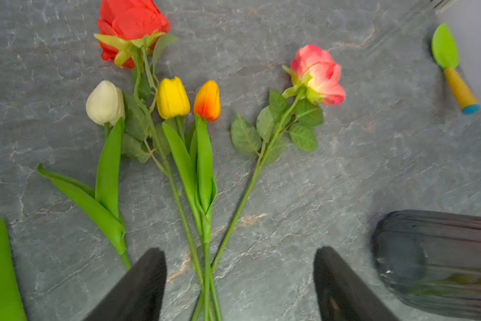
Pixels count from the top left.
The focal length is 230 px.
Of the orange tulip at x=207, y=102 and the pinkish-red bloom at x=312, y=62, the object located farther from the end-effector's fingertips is the pinkish-red bloom.
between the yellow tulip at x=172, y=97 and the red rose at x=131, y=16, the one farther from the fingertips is the red rose.
